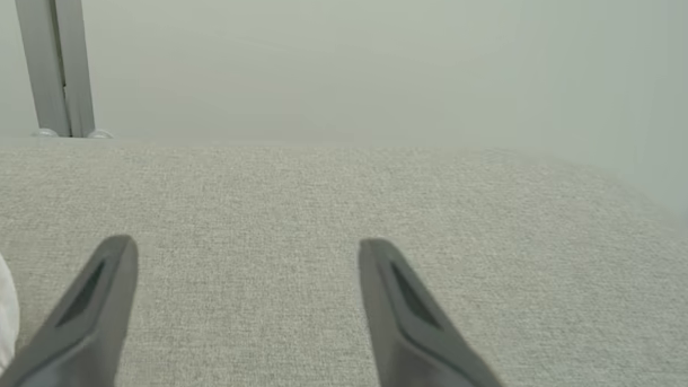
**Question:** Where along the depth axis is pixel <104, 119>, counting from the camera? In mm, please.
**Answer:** 692

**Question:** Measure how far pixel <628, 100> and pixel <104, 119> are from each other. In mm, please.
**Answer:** 699

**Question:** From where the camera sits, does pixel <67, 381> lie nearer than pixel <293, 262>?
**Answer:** Yes.

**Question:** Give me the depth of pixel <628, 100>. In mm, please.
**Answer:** 831

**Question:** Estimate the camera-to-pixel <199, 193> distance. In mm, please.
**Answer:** 348

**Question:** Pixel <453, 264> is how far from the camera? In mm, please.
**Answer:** 325

